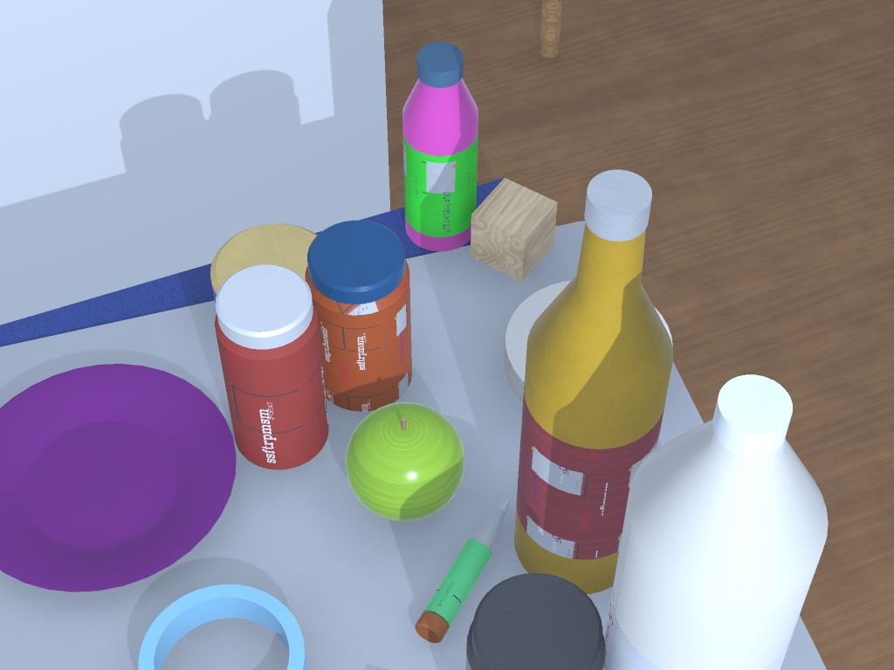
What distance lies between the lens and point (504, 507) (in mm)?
944

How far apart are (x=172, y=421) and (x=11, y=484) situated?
10.6 centimetres

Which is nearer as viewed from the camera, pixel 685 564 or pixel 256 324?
pixel 685 564

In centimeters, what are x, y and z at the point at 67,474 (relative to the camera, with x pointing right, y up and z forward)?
(-23.8, -8.8, 96.7)

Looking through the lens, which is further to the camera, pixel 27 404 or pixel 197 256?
pixel 197 256

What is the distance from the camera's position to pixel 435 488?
91.0 centimetres

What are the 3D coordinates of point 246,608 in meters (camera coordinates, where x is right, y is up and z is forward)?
(-0.117, -0.159, 0.896)

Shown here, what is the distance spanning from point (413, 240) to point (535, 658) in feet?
1.393

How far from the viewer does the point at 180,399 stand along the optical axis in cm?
99.3

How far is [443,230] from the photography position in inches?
42.43

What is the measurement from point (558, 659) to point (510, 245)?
1.250 feet

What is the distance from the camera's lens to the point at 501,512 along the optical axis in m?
0.941

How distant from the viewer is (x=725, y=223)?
205.3cm

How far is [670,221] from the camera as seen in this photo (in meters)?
2.056

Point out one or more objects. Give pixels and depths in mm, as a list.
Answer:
- bottle [718,543]: 644 mm
- marker [459,580]: 904 mm

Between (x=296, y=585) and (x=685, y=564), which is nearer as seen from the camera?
(x=685, y=564)

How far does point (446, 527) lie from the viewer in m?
0.948

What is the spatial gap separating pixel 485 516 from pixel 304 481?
117 millimetres
